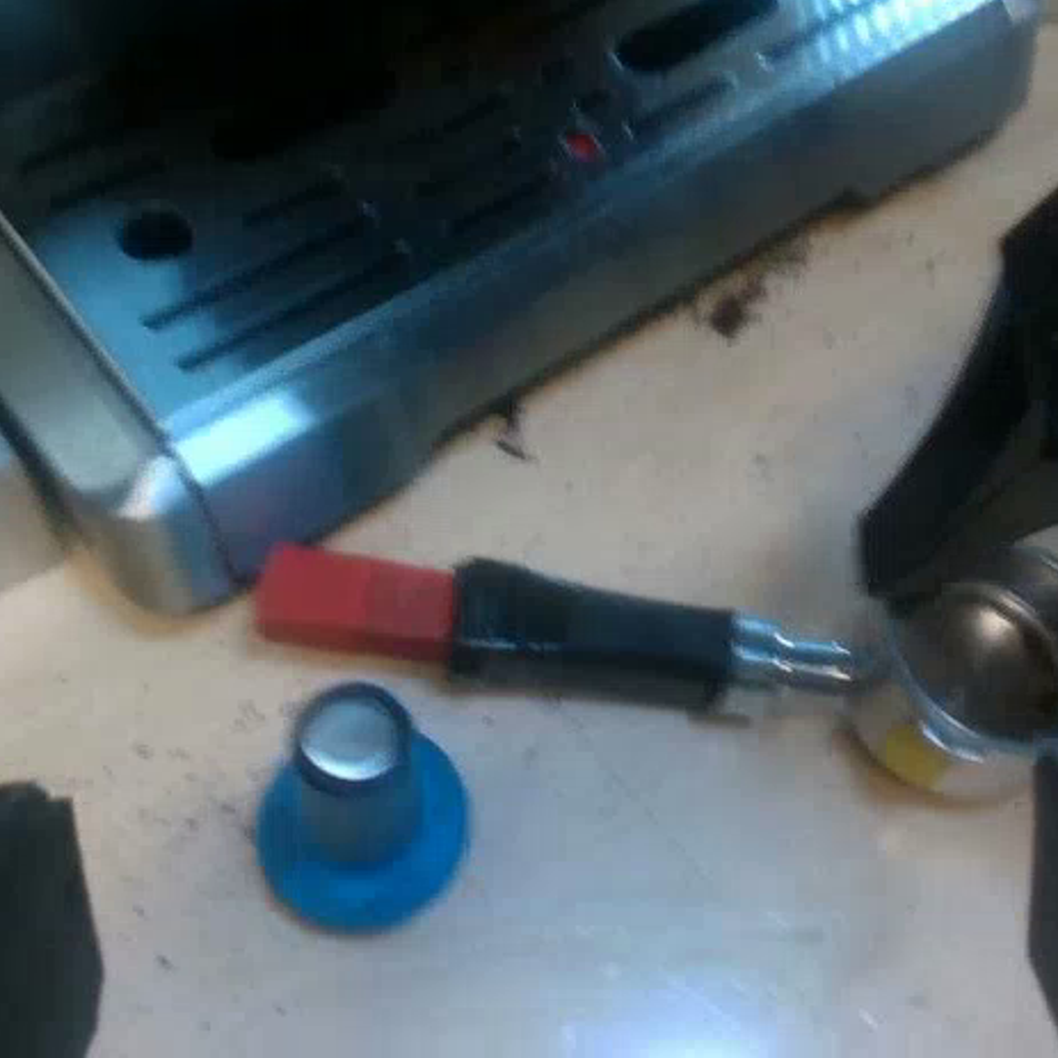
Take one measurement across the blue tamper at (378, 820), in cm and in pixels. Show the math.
Actual span ≈ 4.9 cm
Edges: (274, 773), (461, 859)
Span in pixels = √((461 - 274)² + (859 - 773)²) = 206 px
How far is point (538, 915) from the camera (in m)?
0.330
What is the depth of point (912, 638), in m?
0.344
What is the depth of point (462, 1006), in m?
0.318
